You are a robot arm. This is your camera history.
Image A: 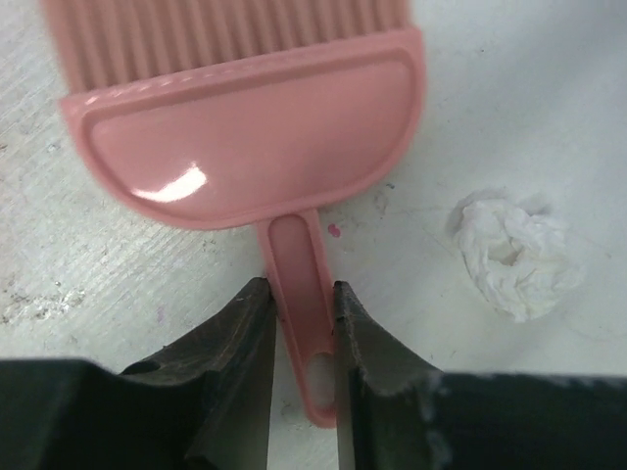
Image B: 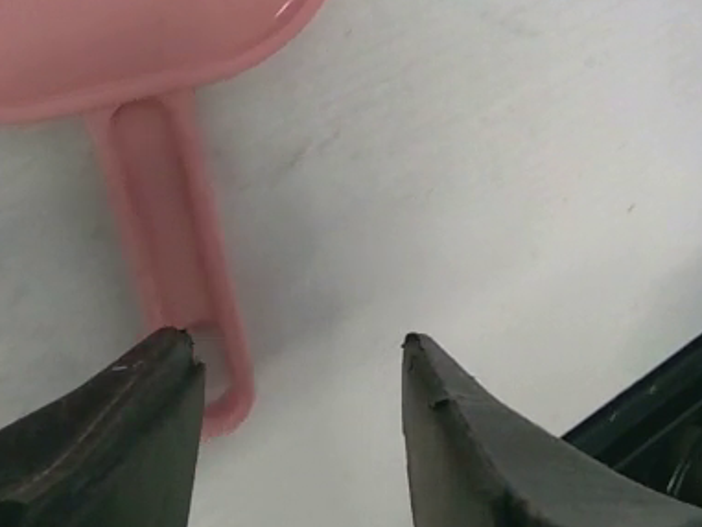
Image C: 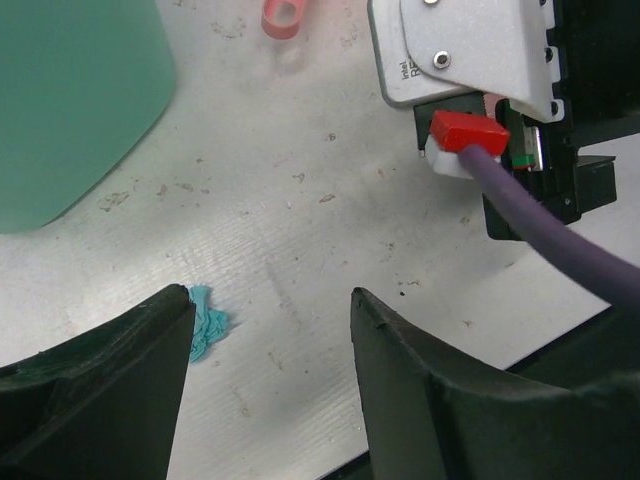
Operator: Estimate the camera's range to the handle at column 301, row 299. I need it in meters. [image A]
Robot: 0.151
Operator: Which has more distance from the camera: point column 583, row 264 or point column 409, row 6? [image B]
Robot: point column 583, row 264
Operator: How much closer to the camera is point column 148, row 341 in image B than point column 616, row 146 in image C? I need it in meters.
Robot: 0.193
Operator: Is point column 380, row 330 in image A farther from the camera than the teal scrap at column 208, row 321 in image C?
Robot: no
